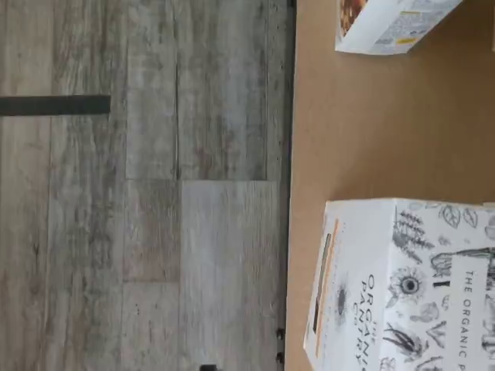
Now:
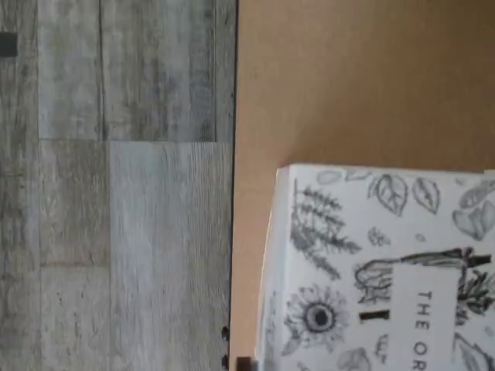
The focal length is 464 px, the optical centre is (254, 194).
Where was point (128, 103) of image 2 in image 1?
[197, 150]
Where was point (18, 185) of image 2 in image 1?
[108, 215]
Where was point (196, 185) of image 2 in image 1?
[249, 215]
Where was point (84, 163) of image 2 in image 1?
[161, 197]
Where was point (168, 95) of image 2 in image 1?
[228, 144]
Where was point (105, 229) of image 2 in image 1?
[176, 251]
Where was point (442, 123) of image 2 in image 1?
[449, 168]
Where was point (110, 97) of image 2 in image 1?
[183, 146]
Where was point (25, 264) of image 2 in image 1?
[111, 280]
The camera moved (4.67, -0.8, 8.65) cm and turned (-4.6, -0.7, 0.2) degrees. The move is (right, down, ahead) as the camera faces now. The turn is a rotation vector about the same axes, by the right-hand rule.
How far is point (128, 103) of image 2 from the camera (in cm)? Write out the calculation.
In image 1: (197, 150)
Lens distortion: small
Corrected for the turn = (197, 150) rotated by (4.6, 0.7, -0.2) degrees = (202, 112)
Parallax in x = 202 - 128 = 74 px
Pixels from centre = 202 - 254 = -52 px
Depth = (focal length * move right - pixels from centre * move ahead) / parallax = (464 * 4.67 - (-52) * 8.65) / 74 = (2166.88 - (-449.8)) / 74 = 2616.68 / 74 = 35.4 cm
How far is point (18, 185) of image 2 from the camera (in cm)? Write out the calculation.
In image 1: (108, 215)
Lens distortion: small
Corrected for the turn = (108, 215) rotated by (4.6, 0.7, -0.2) degrees = (114, 178)
Parallax in x = 114 - 18 = 96 px
Pixels from centre = 114 - 254 = -140 px
Depth = (focal length * move right - pixels from centre * move ahead) / parallax = (464 * 4.67 - (-140) * 8.65) / 96 = (2166.88 - (-1211)) / 96 = 3377.88 / 96 = 35.2 cm
